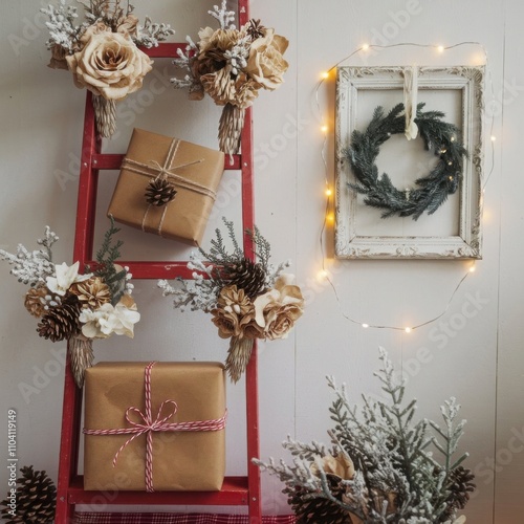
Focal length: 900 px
how far away is the twine bow on gift at 154,427 from the camera in this shot
Answer: Roughly 1.76 metres
depth of the evergreen wreath
Answer: Roughly 1.94 metres
Work out how far the twine bow on gift at 154,427 is from the floral garland on ladder at 240,295.
Answer: Roughly 0.31 metres
Distance, the evergreen wreath at 426,184 to the surface at 378,266?
Answer: Roughly 0.21 metres
What's the depth to the floral garland on ladder at 240,295?
Answer: Roughly 1.73 metres
